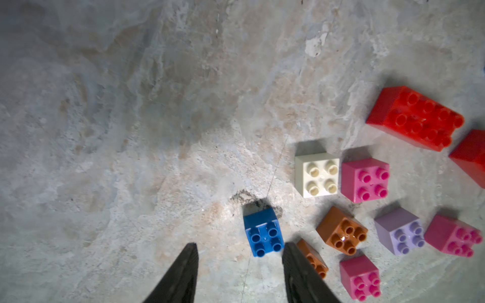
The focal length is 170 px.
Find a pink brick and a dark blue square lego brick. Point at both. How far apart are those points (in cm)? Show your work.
Pink brick: at (366, 175), depth ≈ 15.1 cm
Dark blue square lego brick: at (261, 225), depth ≈ 16.0 cm
Offset across the image ≈ 10.3 cm
Depth offset = 16.0 - 15.1 = 0.9 cm
Total distance = √(offset across the image² + depth offset²) = √(10.3² + 0.9²) = 10.3 cm
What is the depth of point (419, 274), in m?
0.205
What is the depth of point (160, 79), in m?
0.141
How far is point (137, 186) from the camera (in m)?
0.162
